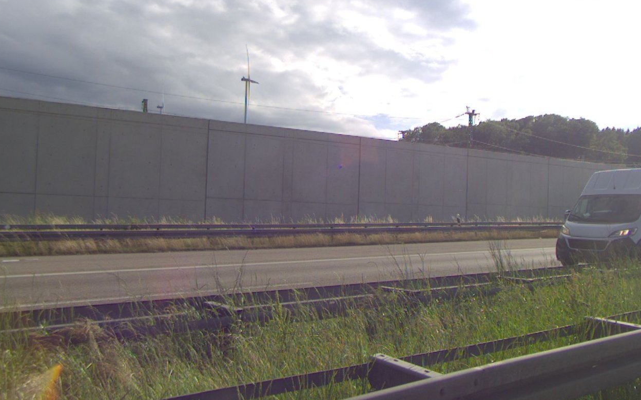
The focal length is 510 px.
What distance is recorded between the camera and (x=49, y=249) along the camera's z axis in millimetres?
15691

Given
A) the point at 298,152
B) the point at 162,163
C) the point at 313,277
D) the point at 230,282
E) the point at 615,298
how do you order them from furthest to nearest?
the point at 298,152
the point at 162,163
the point at 313,277
the point at 230,282
the point at 615,298

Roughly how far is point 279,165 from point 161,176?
6747mm

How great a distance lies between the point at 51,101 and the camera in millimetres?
21369

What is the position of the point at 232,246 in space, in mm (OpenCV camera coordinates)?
(-3276, 1673, 18634)

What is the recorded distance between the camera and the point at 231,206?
26.4 meters

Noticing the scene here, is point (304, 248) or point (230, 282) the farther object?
point (304, 248)

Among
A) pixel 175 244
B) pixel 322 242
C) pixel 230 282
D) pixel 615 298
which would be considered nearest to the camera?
pixel 615 298

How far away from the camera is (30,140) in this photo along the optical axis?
20.9 metres

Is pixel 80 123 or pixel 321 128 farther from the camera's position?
pixel 321 128

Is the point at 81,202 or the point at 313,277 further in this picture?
the point at 81,202

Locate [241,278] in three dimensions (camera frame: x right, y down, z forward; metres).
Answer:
(-1.64, 1.58, 10.46)

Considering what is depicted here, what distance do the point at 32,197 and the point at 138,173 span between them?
465 cm

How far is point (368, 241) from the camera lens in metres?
22.6

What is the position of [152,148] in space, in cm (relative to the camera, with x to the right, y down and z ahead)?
(-812, -236, 2398)

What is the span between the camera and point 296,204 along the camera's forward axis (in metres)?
28.8

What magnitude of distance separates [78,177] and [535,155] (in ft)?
114

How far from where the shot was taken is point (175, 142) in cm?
2466

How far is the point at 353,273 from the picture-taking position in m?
11.5

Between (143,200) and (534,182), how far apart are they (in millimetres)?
31672

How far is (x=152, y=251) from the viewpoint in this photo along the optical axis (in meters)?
16.2

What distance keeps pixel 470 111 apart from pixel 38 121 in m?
59.2

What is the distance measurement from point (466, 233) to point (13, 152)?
72.8 ft
